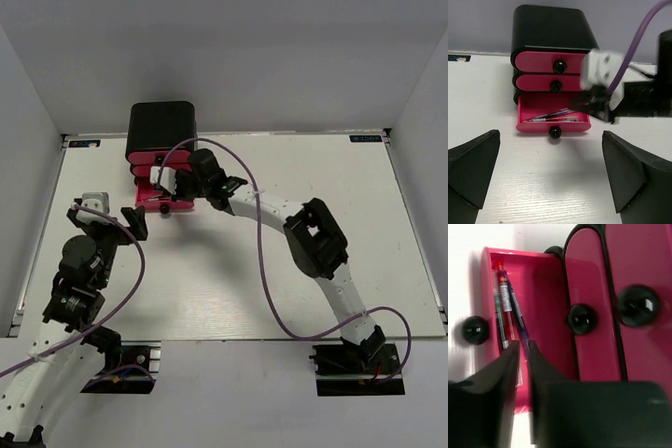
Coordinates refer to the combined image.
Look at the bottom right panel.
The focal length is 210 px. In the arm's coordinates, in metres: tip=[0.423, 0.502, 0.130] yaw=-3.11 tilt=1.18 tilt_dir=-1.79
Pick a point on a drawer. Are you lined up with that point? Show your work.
Drawer: at (545, 297)
Going straight down, the gripper lands at: (484, 353)
Offset right in the picture ≈ 0.080 m
Offset up in the picture ≈ 0.077 m
Picture right, in the arm's axes = (cos(yaw), sin(yaw)) = (cos(-3.11), sin(-3.11)) = (-1.000, -0.032)
Picture up, in the arm's axes = (-sin(yaw), cos(yaw)) = (0.032, -1.000)
Move = offset right × picture right + offset up × picture up = 0.080 × (-1.000, -0.032) + 0.077 × (0.032, -1.000) = (-0.078, -0.080) m
Target = tip + move = (0.423, 0.502) + (-0.078, -0.080) = (0.345, 0.422) m
Length of the move = √((-0.078)² + (-0.080)²) = 0.112 m
Lined up (within 0.02 m)? 0.112 ≥ 0.02, so no
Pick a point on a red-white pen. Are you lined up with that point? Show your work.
Red-white pen: at (504, 292)
Going straight down, the gripper lands at: (484, 353)
Offset right in the picture ≈ 0.016 m
Offset up in the picture ≈ 0.069 m
Picture right, in the arm's axes = (cos(yaw), sin(yaw)) = (cos(-3.11), sin(-3.11)) = (-1.000, -0.032)
Picture up, in the arm's axes = (-sin(yaw), cos(yaw)) = (0.032, -1.000)
Move = offset right × picture right + offset up × picture up = 0.016 × (-1.000, -0.032) + 0.069 × (0.032, -1.000) = (-0.014, -0.070) m
Target = tip + move = (0.423, 0.502) + (-0.014, -0.070) = (0.409, 0.432) m
Length of the move = √((-0.014)² + (-0.070)²) = 0.071 m
Lined up (within 0.02 m)? 0.071 ≥ 0.02, so no
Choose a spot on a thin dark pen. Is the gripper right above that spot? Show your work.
Thin dark pen: at (517, 309)
Going straight down, the gripper lands at: (484, 353)
Offset right in the picture ≈ 0.039 m
Offset up in the picture ≈ 0.054 m
Picture right, in the arm's axes = (cos(yaw), sin(yaw)) = (cos(-3.11), sin(-3.11)) = (-1.000, -0.032)
Picture up, in the arm's axes = (-sin(yaw), cos(yaw)) = (0.032, -1.000)
Move = offset right × picture right + offset up × picture up = 0.039 × (-1.000, -0.032) + 0.054 × (0.032, -1.000) = (-0.037, -0.055) m
Target = tip + move = (0.423, 0.502) + (-0.037, -0.055) = (0.386, 0.447) m
Length of the move = √((-0.037)² + (-0.055)²) = 0.066 m
Lined up (within 0.02 m)? 0.066 ≥ 0.02, so no
